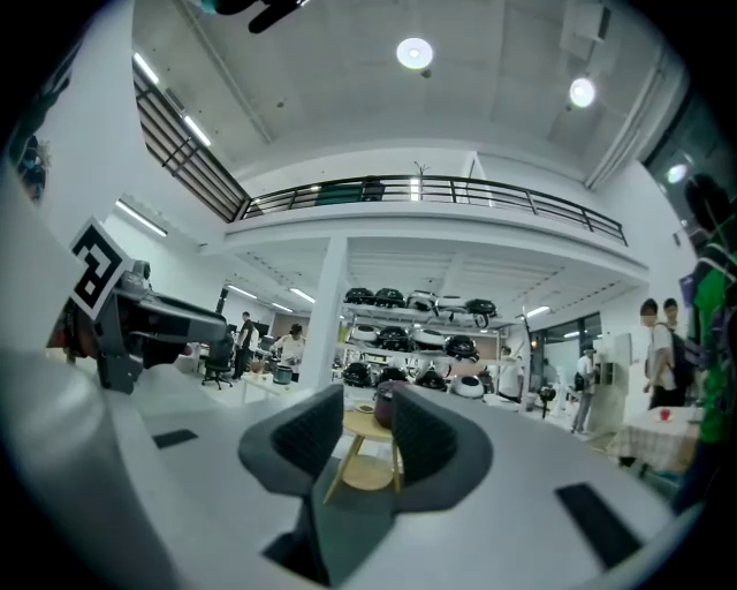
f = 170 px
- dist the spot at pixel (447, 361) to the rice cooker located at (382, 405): 88.9 cm
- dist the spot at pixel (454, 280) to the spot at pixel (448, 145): 273.5 cm
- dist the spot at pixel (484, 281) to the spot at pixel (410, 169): 298.4 cm
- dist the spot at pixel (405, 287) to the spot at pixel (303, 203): 263.1 cm
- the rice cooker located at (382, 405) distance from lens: 85.1 cm
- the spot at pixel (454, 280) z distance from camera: 280.3 cm
